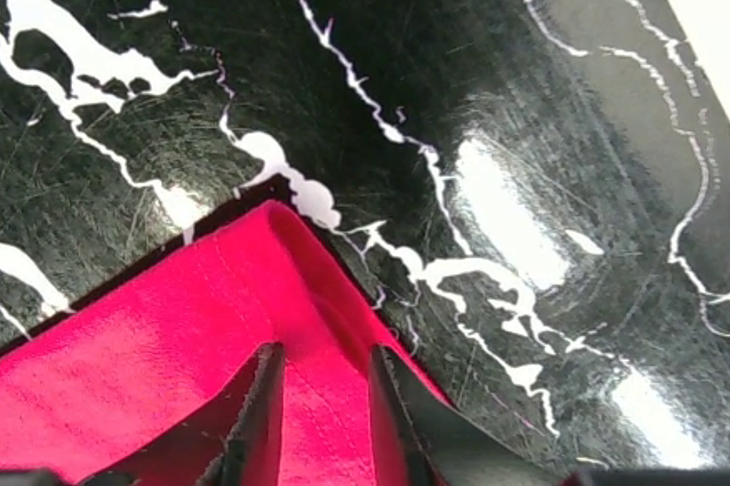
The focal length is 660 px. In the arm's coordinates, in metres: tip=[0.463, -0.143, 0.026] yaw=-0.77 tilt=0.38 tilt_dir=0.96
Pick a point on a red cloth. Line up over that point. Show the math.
Red cloth: at (79, 398)
Spot straight below the gripper: (325, 342)
Gap right in the image ≈ -0.065 m
Gap up in the image ≈ -0.022 m
Image right, in the arm's axes = (cos(yaw), sin(yaw)) = (cos(-0.77), sin(-0.77)) = (0.718, -0.696)
Image up, in the arm's axes = (-sin(yaw), cos(yaw)) = (0.696, 0.718)
Move = gap right * image right + gap up * image up = -0.065 * (0.718, -0.696) + (-0.022) * (0.696, 0.718) = (-0.062, 0.029) m
New position = tip + move = (0.463, -0.143) + (-0.062, 0.029) = (0.401, -0.114) m
Distance to move = sqrt((-0.062)^2 + 0.029^2) = 0.068 m
Lined up before moving (within 0.02 m)? 0.068 >= 0.02, so no
